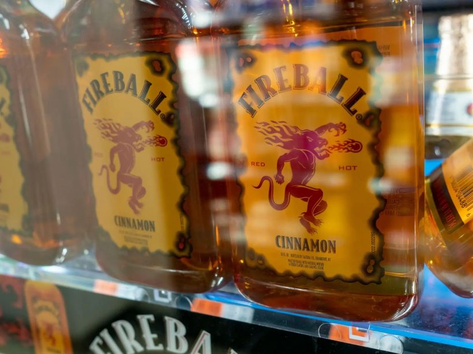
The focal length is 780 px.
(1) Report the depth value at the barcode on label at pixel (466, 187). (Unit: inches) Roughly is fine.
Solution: 10 inches.
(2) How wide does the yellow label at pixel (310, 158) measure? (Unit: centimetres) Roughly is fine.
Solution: 4 centimetres.
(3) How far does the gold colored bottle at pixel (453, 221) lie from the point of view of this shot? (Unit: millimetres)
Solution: 255 millimetres.
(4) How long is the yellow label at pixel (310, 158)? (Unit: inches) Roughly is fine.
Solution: 3 inches.
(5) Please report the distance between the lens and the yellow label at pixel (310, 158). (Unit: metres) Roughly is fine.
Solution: 0.25 metres.
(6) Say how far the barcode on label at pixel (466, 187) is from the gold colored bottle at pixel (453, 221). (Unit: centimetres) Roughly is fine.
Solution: 1 centimetre.
